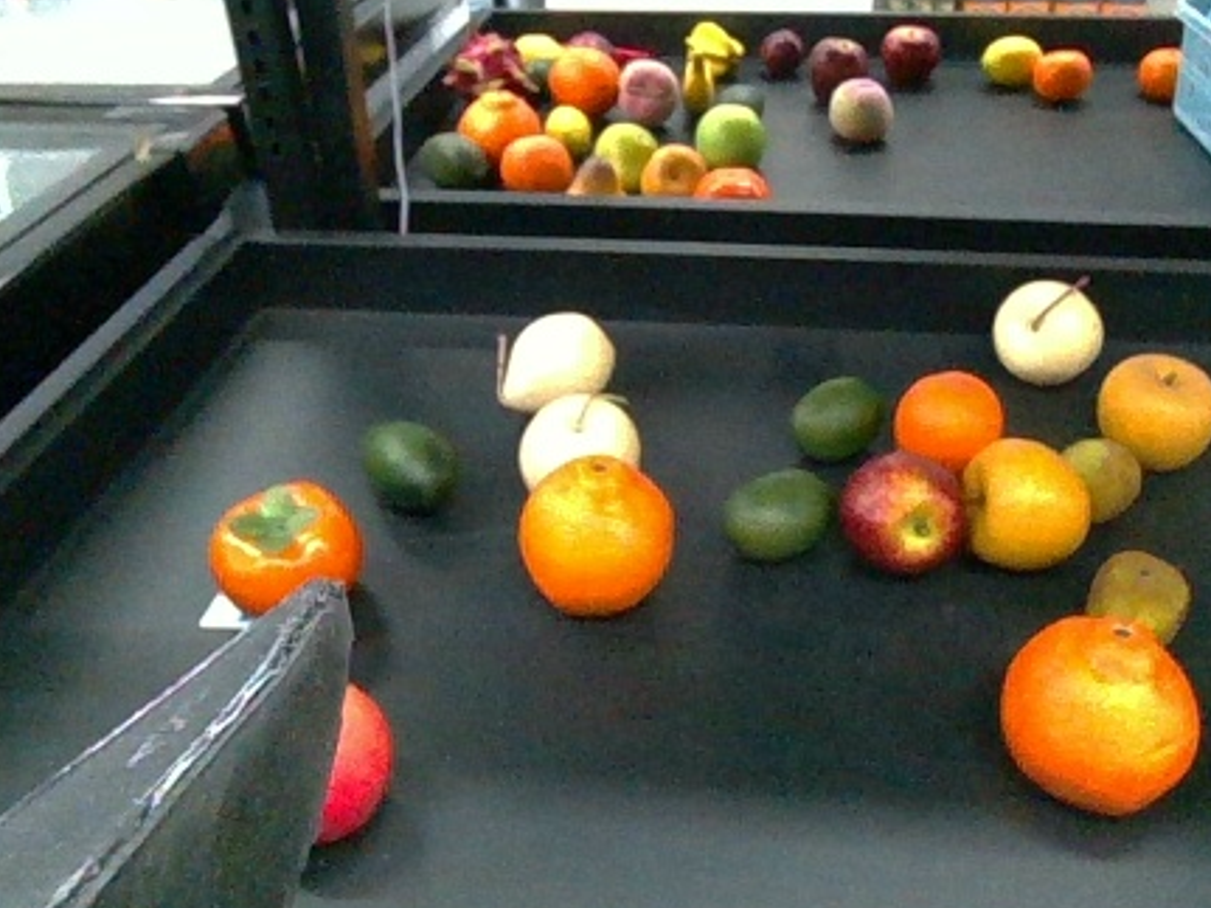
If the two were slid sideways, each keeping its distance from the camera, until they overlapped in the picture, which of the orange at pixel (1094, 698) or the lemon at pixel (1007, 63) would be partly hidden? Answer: The lemon
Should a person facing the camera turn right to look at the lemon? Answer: No
